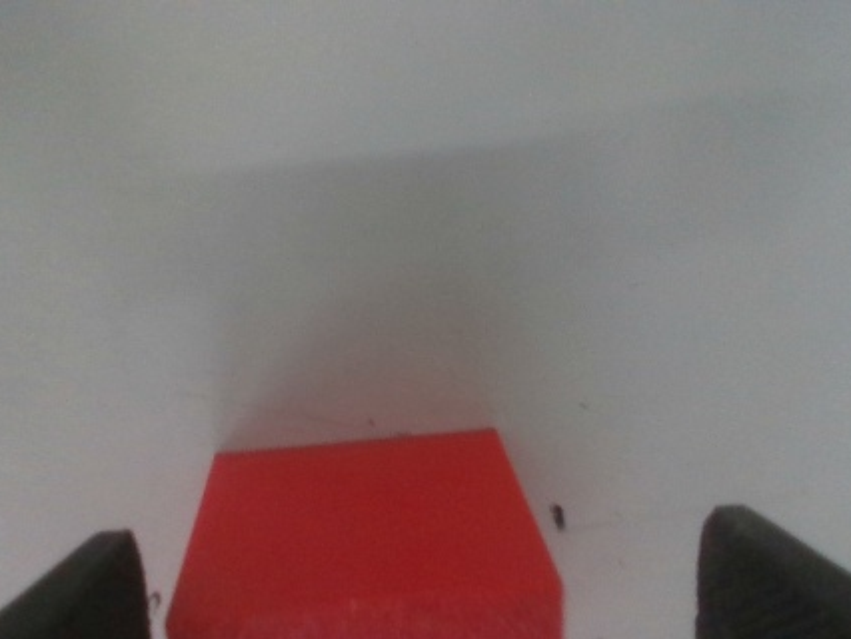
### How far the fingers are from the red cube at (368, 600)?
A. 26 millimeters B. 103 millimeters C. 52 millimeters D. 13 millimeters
D

